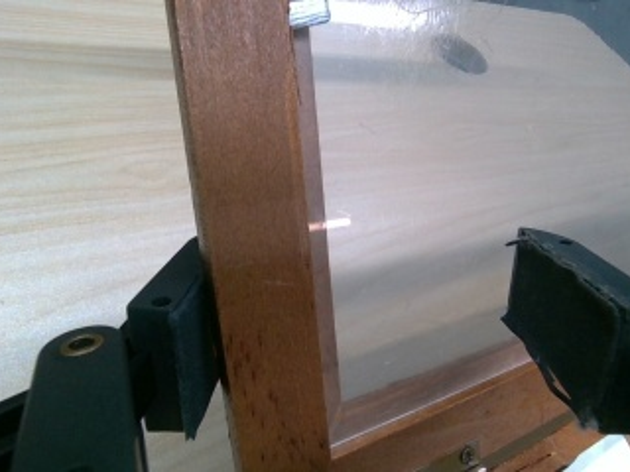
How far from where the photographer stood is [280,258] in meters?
0.073

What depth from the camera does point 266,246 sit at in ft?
0.239

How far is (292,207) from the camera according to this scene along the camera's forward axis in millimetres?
74

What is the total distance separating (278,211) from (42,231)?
12.1 cm

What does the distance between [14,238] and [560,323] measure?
0.544 feet

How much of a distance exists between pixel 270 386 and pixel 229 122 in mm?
45

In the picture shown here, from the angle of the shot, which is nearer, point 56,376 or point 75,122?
point 56,376

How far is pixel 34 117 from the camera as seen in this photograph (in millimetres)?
181

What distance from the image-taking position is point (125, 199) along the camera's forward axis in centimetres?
17.1

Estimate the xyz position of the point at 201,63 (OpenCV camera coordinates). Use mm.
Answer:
(-17, -26, 66)

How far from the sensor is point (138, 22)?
0.233m

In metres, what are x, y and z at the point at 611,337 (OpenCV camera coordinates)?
(0.047, 0.016, 0.065)

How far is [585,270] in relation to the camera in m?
0.076

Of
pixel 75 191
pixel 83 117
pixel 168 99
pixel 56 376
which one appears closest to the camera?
pixel 56 376

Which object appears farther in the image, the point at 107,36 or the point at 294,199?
the point at 107,36

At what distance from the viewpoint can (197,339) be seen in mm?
75

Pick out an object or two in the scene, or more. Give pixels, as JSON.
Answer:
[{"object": "clear pane", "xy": [477, 185]}]

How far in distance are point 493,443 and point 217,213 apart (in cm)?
6.8
